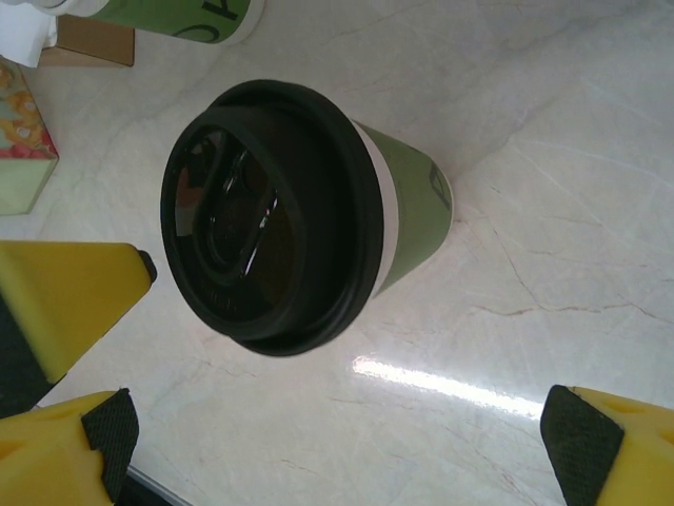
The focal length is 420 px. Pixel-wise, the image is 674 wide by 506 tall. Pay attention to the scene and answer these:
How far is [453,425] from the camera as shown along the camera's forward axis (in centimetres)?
23.0

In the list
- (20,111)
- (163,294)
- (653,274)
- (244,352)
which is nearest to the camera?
(653,274)

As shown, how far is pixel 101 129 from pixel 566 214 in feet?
1.268

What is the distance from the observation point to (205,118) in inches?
4.75

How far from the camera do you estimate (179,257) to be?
0.145 meters

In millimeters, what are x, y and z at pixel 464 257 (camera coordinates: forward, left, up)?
(214, -69, -2)

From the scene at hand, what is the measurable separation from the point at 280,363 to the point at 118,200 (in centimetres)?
22.3

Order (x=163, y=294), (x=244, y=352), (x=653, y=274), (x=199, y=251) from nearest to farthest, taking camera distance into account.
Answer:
(x=199, y=251) → (x=653, y=274) → (x=244, y=352) → (x=163, y=294)

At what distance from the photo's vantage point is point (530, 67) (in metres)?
0.185

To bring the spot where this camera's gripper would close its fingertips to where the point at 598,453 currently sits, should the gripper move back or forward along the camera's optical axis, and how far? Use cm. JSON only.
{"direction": "back", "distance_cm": 1.8}

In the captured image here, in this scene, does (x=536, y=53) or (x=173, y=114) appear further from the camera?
(x=173, y=114)

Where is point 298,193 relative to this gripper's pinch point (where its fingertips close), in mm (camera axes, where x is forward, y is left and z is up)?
(13, 10, 51)

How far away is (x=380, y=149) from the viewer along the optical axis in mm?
126

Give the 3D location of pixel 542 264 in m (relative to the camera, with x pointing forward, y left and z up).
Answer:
(0.194, -0.099, -0.005)

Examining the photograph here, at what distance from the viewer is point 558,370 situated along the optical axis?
197 millimetres

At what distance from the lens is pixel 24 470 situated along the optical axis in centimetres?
6.2

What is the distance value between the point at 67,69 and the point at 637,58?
0.456 meters

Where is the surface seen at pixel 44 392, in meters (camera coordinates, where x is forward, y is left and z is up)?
(0.094, 0.066, -0.032)

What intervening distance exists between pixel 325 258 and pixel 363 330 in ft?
0.497

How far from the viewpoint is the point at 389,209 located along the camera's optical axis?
11.8 centimetres

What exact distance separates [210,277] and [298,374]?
0.562 feet

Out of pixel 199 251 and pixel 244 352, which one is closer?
pixel 199 251

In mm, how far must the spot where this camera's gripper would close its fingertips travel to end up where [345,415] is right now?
192

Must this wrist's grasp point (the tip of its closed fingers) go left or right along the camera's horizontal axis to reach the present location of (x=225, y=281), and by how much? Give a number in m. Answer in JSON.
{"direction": "left", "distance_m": 0.035}

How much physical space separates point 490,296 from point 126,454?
17.5 cm

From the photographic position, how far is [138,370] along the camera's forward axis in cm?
40.5

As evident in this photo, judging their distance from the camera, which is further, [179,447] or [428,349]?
[179,447]
